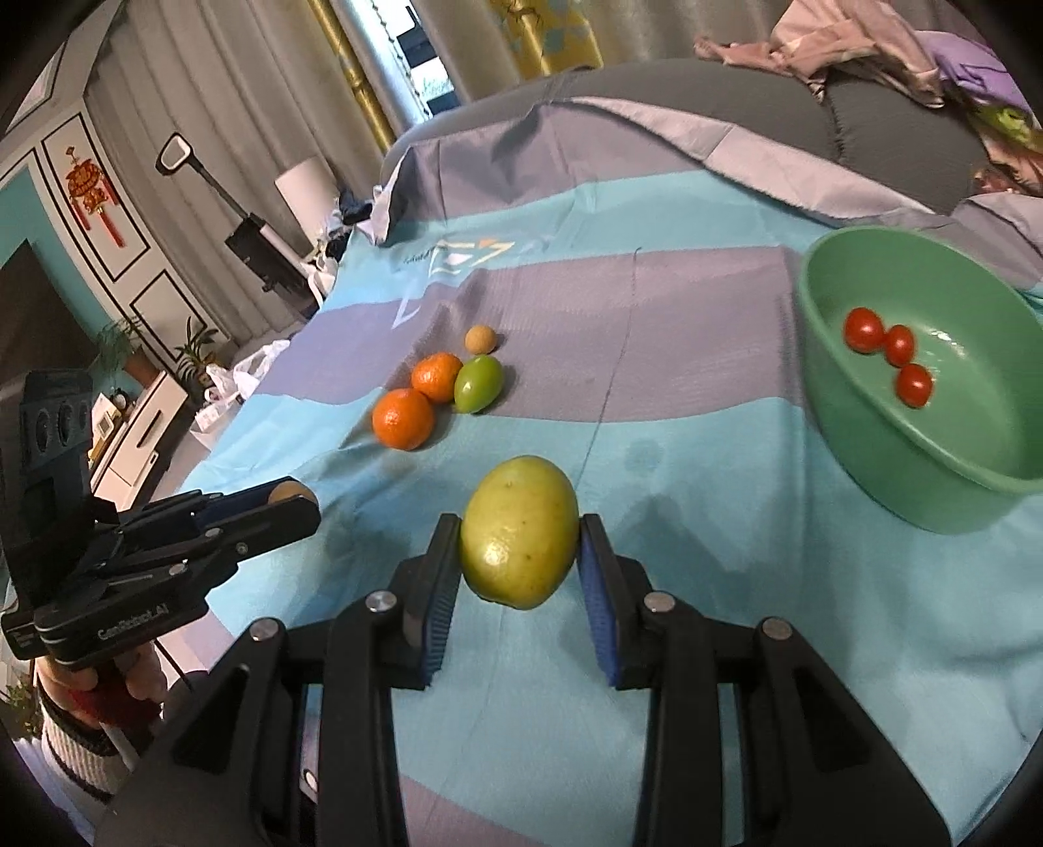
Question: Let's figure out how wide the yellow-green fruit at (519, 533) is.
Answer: I'd estimate 0.033 m.

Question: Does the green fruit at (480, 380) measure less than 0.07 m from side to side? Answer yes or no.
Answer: Yes.

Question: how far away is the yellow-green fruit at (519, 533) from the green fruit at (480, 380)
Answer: Looks like 0.187 m.

